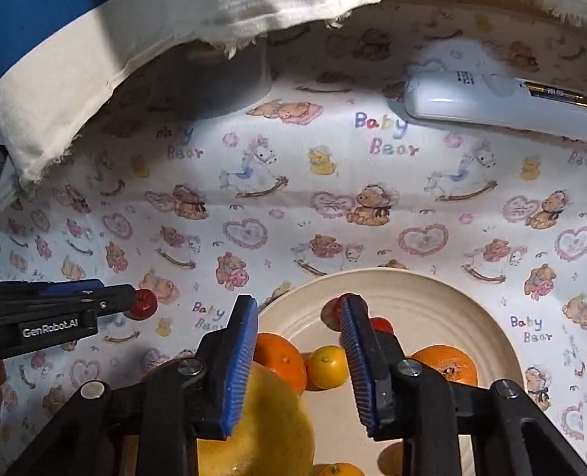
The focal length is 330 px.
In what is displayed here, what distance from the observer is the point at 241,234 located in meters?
0.253

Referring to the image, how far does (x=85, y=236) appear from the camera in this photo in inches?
11.80

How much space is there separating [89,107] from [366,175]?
0.157 m

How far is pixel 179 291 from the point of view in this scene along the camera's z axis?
285 mm

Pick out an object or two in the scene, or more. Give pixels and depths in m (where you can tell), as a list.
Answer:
- white remote (508, 104): 0.137 m
- plate (476, 314): 0.203 m
- fruit (141, 303)

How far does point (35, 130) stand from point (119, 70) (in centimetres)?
5.5

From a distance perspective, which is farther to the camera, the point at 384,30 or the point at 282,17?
the point at 384,30

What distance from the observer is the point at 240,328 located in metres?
0.099

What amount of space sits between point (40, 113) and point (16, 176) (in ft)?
0.100

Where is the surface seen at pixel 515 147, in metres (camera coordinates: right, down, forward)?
(0.128, -0.051, 0.154)

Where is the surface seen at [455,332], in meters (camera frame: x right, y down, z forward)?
(0.115, 0.069, 0.210)

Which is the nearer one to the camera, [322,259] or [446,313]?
[446,313]

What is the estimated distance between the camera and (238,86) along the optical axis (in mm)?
194

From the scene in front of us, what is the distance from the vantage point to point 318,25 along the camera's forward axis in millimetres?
238

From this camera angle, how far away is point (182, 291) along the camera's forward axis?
285mm

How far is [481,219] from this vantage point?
198 millimetres

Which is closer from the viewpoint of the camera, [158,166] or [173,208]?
[158,166]

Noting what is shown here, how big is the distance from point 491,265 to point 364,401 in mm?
201
